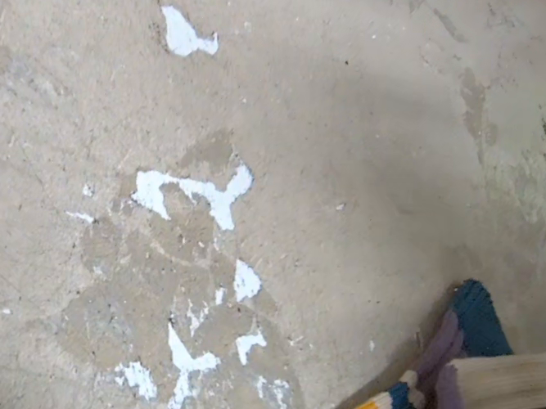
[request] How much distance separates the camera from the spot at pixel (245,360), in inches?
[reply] ~7.8 in
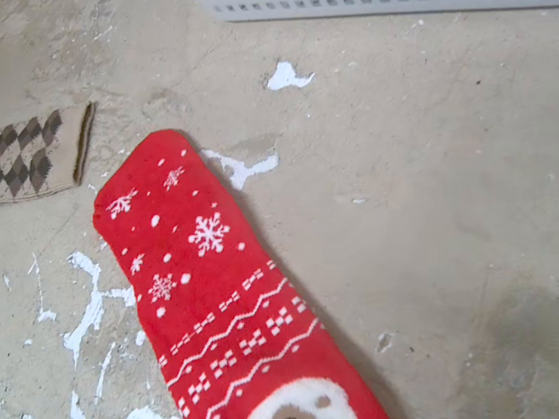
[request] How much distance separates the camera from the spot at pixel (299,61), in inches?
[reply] ~11.6 in
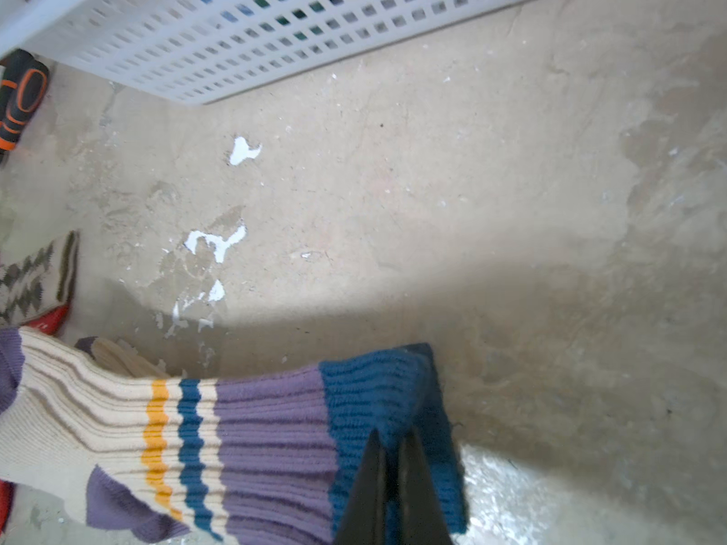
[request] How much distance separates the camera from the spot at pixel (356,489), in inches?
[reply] ~2.7 in
